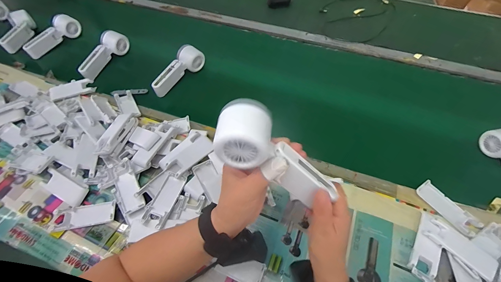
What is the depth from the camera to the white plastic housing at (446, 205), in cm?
45.1
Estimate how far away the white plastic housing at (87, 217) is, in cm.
45.5
